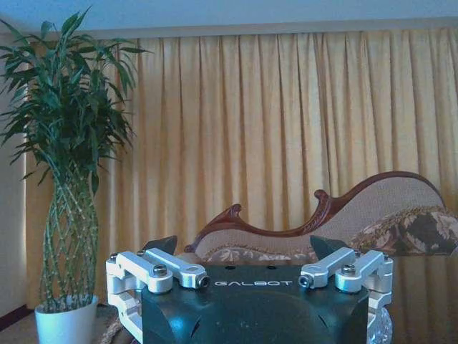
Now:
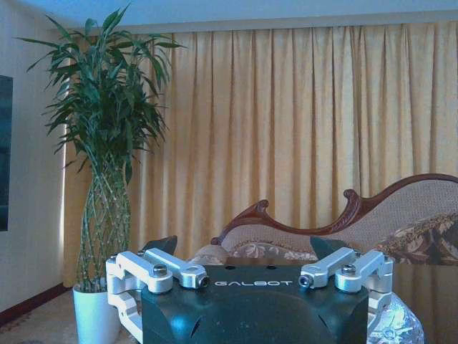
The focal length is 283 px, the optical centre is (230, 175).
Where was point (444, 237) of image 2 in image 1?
[409, 231]
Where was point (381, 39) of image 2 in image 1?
[343, 45]
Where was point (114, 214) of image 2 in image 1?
[81, 227]
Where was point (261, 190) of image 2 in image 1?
[234, 194]
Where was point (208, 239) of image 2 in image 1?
[182, 248]
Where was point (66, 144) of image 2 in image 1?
[24, 154]
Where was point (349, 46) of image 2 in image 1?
[313, 52]
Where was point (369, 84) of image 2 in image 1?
[334, 87]
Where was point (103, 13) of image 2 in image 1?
[61, 16]
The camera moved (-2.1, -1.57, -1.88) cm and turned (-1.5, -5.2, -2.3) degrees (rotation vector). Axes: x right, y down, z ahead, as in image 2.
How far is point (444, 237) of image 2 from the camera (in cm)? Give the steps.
In image 1: (409, 231)
Lens distortion: small
With the camera's turn undone = (409, 231) rotated by (1.5, 5.2, 2.3) degrees = (444, 235)
Disparity in y = 235 − 237 = -2 px, too small to triangulate
Estimated depth ≈ 145.7 cm
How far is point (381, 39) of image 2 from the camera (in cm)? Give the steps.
In image 1: (343, 45)
Lens distortion: small
With the camera's turn undone = (343, 45) rotated by (1.5, 5.2, 2.3) degrees = (381, 36)
Disparity in y = 36 − 39 = -3 px, too small to triangulate
Estimated depth ≈ 235.1 cm
